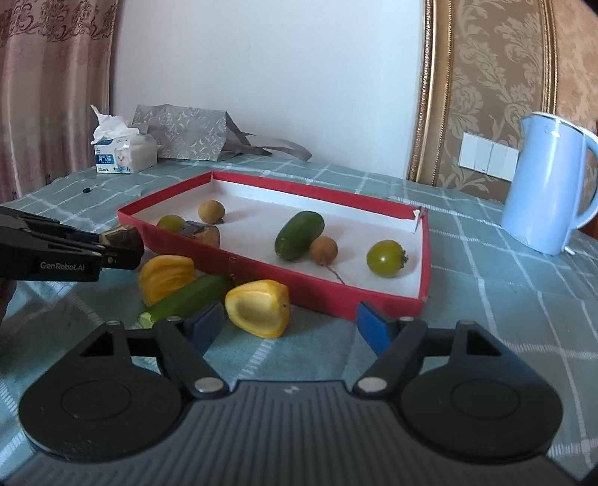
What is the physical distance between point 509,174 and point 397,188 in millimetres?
374

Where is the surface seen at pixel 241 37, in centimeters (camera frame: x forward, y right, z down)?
(73.2, -15.8, -65.1)

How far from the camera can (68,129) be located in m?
0.820

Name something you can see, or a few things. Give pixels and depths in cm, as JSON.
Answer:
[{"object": "cucumber", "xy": [299, 236], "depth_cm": 26.4}]

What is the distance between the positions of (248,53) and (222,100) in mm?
183

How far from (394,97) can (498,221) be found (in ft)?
1.489

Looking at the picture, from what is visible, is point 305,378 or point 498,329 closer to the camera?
point 305,378

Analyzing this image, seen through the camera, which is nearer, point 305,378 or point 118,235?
point 305,378

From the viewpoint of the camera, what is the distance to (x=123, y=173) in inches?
20.50

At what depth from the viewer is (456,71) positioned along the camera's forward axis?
0.512 metres

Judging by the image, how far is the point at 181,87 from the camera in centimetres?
87.2

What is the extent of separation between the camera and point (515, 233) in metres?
0.368

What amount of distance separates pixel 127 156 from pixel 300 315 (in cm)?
51.3

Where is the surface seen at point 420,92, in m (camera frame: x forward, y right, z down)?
(0.565, 0.320, -0.353)

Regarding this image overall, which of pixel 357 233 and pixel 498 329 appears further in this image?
pixel 357 233

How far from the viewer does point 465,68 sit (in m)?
0.498

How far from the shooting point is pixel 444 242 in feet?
1.086

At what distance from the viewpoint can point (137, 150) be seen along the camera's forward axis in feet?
1.688
